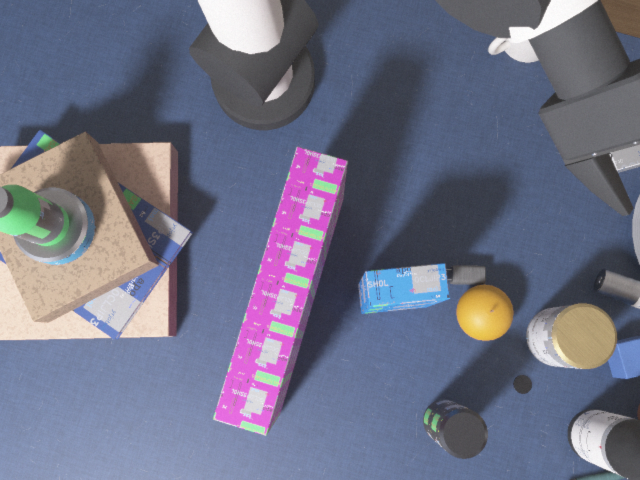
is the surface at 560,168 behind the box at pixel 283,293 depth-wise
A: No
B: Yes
B
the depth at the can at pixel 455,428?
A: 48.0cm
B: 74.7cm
B
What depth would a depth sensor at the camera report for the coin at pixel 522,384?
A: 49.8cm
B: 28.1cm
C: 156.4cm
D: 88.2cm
D
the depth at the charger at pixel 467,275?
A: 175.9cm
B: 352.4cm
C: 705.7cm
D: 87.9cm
D
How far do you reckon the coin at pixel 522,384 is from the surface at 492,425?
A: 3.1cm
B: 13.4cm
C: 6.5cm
C
